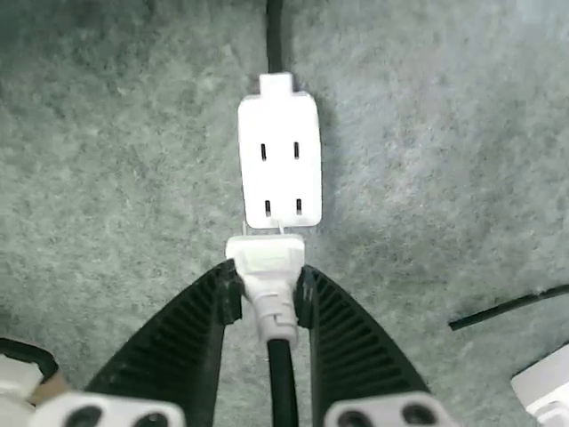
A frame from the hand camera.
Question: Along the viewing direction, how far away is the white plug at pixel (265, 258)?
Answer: 0.127 meters

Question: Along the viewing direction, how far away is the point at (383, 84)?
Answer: 0.154 meters

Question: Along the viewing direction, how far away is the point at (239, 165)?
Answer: 0.168 meters

